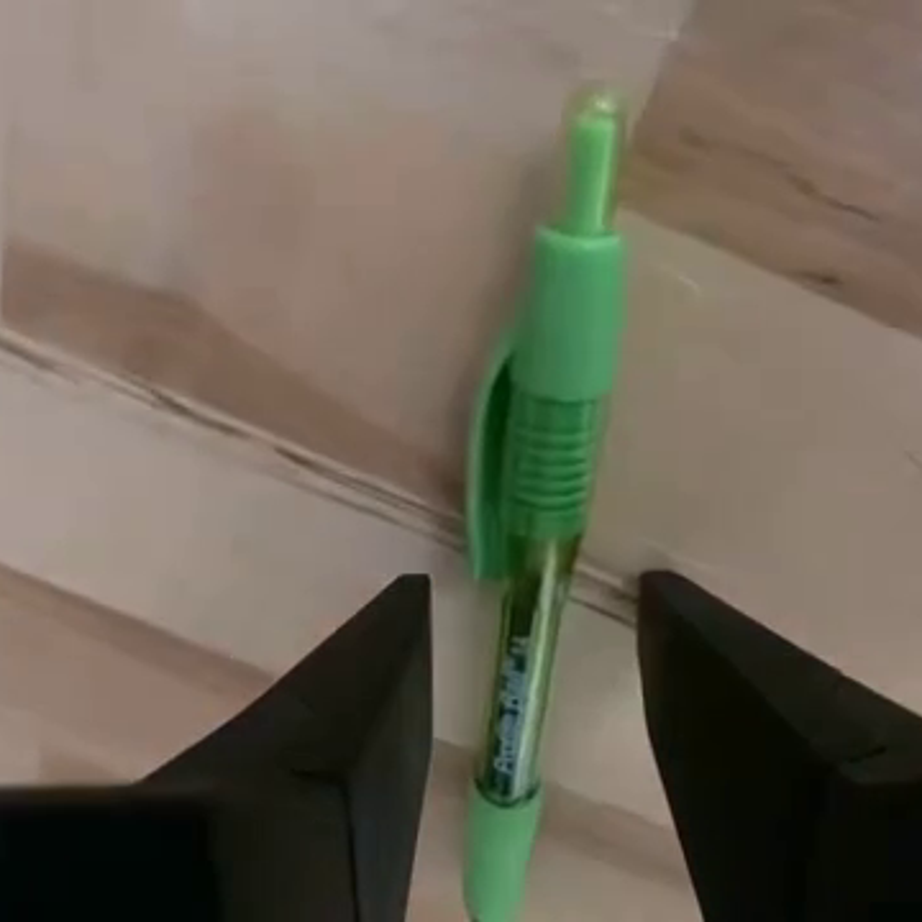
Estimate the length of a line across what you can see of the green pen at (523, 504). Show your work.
Physical size: about 1.4 cm
Opposite edges: (466, 494), (585, 515)
Apparent size = sqrt((585 - 466)^2 + (515 - 494)^2) = 121 px
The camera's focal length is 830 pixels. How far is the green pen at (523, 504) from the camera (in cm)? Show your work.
Depth = focal length * physical size / apparent size = 830 * 1.4 / 121 = 9.6 cm
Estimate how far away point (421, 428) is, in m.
0.098
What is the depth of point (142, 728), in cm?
14.0
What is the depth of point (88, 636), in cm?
12.9
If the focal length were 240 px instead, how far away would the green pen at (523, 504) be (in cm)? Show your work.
Depth = focal length * physical size / apparent size = 240 * 1.4 / 121 = 2.8 cm
